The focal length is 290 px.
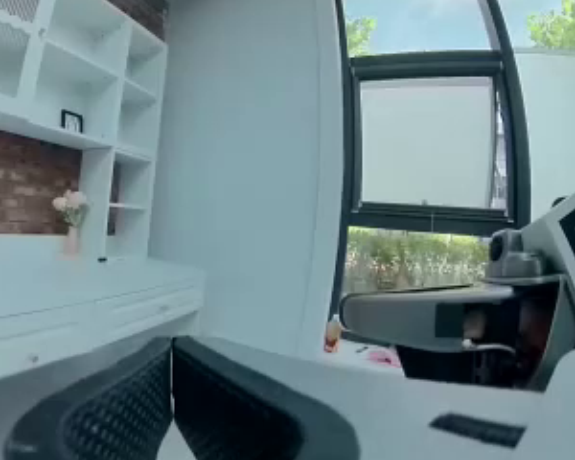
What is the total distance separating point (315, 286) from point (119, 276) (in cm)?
89.4

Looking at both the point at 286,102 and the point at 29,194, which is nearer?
the point at 29,194

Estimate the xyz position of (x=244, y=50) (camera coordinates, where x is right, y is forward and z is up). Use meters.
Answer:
(-0.183, 1.506, 1.029)

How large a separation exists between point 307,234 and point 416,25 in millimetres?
1408

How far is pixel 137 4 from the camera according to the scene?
1366 millimetres

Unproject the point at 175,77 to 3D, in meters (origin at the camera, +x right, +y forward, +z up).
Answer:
(-0.653, 1.598, 0.981)

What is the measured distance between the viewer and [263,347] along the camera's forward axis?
1.492 m

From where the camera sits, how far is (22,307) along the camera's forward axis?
44.2 cm

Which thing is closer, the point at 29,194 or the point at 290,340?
the point at 29,194

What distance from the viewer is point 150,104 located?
1.294 meters

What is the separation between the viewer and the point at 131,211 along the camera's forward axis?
4.330ft

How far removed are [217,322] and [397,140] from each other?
140.3cm

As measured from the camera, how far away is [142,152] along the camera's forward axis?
1.218 metres

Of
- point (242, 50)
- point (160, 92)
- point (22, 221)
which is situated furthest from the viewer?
point (242, 50)

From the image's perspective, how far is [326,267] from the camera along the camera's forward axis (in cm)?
143.6

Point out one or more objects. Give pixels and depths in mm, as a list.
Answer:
- desk [58,296]: 564 mm

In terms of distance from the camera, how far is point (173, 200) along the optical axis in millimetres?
1580

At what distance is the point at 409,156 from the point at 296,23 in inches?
37.39
